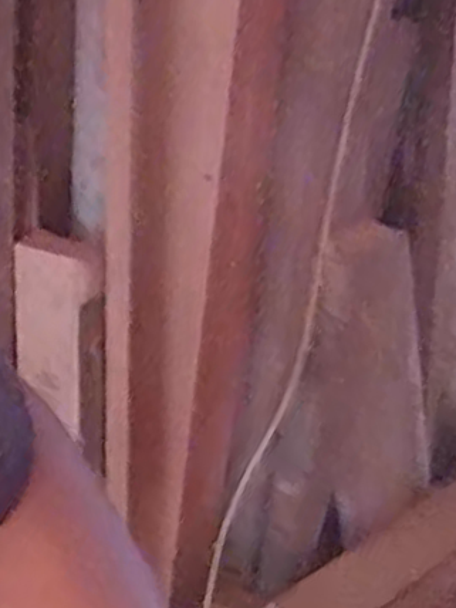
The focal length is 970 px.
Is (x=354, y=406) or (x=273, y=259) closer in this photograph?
(x=273, y=259)

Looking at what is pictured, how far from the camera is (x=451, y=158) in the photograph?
131.3cm

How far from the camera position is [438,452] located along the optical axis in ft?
5.65

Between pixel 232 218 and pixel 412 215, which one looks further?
pixel 412 215

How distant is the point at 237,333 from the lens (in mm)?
1316

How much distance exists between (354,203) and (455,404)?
55.0cm

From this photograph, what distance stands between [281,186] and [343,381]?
461mm

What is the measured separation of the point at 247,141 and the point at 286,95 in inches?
4.64

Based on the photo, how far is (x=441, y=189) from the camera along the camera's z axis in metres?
1.38

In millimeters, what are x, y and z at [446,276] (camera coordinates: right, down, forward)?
(351, -43, 1595)

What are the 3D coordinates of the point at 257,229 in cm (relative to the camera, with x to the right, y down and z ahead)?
(3.8, -9.6, 128.1)

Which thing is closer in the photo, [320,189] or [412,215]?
[320,189]

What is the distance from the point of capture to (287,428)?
157.1 cm

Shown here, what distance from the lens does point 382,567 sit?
1546 millimetres

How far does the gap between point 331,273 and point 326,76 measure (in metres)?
0.33

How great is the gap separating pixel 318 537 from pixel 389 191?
56.6 cm

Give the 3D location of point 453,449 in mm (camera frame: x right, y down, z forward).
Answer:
(400, 259, 1730)

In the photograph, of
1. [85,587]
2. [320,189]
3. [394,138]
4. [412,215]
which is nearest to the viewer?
[85,587]

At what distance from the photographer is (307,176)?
3.694ft

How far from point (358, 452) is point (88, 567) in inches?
54.39

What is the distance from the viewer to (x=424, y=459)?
1691mm

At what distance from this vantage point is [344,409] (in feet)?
5.21

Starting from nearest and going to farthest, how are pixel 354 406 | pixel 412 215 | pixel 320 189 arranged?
pixel 320 189
pixel 412 215
pixel 354 406
